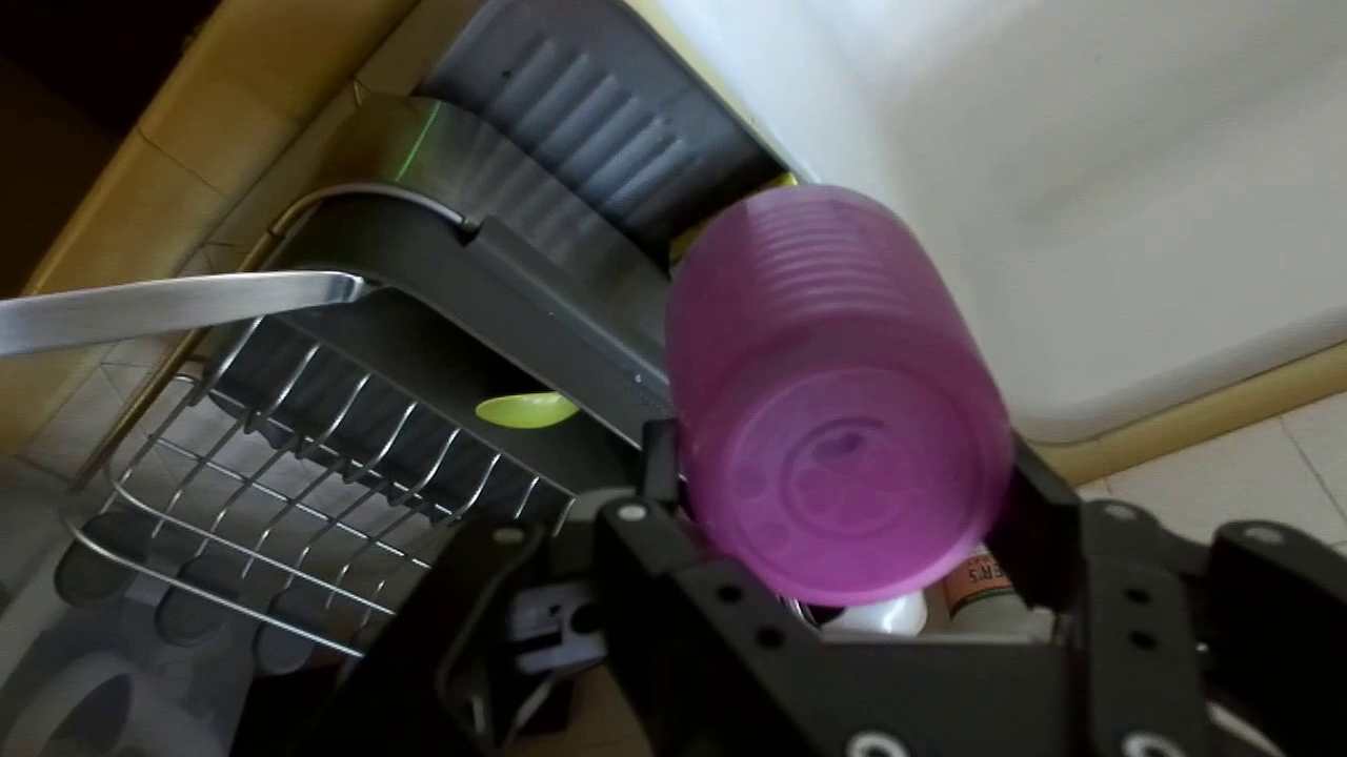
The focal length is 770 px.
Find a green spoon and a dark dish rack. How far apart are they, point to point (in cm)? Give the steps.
Green spoon: pixel (527, 411), depth: about 29.3 cm
Dark dish rack: pixel (504, 305), depth: about 27.8 cm
Gap across the image: about 3.9 cm
Depth gap = 29.3 - 27.8 = 1.5 cm
Total distance = sqrt(gap across the image^2 + depth gap^2) = sqrt(3.9^2 + 1.5^2) = 4.2 cm
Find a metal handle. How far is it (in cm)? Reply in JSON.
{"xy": [180, 305], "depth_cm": 22.5}
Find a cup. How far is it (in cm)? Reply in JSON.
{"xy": [831, 451], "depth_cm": 14.0}
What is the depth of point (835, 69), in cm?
49.1
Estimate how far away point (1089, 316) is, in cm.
65.0
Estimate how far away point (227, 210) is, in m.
0.416
